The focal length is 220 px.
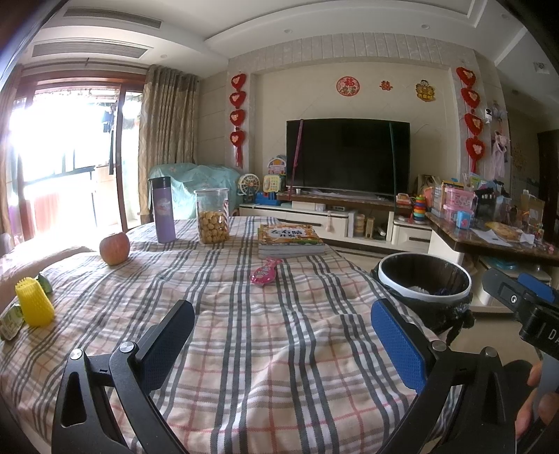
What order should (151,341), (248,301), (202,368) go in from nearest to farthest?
(151,341) → (202,368) → (248,301)

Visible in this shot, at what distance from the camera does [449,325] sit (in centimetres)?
25.2

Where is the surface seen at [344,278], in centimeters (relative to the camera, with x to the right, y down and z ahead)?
(10.9, 6.8, 37.0)

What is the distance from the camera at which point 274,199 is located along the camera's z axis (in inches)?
84.76

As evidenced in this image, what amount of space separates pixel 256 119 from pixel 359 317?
8.460ft

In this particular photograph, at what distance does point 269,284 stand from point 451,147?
221.6cm

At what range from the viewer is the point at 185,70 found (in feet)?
6.637

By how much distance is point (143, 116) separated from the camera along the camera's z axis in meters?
1.831

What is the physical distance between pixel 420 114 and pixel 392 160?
669 millimetres

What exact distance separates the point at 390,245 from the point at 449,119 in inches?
57.81

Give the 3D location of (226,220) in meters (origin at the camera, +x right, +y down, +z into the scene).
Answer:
(-0.158, -0.055, 0.594)

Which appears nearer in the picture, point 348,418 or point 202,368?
point 348,418

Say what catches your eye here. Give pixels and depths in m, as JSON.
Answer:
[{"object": "pink wrapper", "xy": [264, 273], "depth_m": 0.378}, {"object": "purple flask", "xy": [162, 210], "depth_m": 0.555}, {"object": "apple", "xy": [114, 248], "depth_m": 0.416}, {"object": "checked tablecloth", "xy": [245, 332], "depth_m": 0.260}]

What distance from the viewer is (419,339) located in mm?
62

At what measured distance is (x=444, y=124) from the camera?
143.1 centimetres

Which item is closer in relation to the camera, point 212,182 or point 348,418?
point 348,418

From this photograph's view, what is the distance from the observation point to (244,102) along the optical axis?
85.41 inches

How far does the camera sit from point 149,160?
6.835ft
